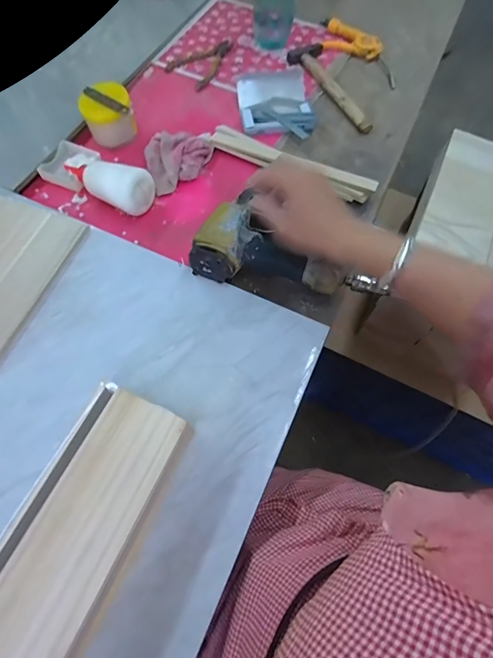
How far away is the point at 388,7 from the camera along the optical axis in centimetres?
81.2

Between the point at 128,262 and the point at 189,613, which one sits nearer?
the point at 189,613

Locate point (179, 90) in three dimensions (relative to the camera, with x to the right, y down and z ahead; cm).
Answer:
(-12.7, -44.7, 65.7)

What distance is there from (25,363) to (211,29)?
77.8 centimetres

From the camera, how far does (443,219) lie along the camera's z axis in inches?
19.89

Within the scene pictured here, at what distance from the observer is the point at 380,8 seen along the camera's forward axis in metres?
0.814

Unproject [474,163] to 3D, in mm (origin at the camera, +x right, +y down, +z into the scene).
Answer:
(362, -262, 554)

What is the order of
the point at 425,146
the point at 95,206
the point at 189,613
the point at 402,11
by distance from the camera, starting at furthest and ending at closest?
the point at 425,146
the point at 402,11
the point at 95,206
the point at 189,613

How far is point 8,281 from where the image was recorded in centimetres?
45.0

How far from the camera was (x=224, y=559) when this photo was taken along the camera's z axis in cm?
34.4

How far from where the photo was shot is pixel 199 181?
1.863 feet

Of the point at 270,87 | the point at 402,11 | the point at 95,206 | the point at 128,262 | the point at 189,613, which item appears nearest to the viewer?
the point at 189,613

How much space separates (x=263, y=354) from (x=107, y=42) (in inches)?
27.29

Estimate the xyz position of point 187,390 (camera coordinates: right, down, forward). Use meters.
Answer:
(-0.068, 0.072, 0.407)

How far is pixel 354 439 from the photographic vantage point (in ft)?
3.811

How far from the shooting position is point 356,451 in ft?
3.784

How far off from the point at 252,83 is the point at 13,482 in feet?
2.439

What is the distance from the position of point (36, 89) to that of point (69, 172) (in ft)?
0.645

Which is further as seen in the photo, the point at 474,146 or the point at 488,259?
the point at 474,146

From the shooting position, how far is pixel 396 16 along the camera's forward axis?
2.605ft

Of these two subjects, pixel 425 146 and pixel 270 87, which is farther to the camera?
pixel 425 146

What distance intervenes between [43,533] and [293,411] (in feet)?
0.868

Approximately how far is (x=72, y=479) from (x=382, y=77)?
33.42 inches
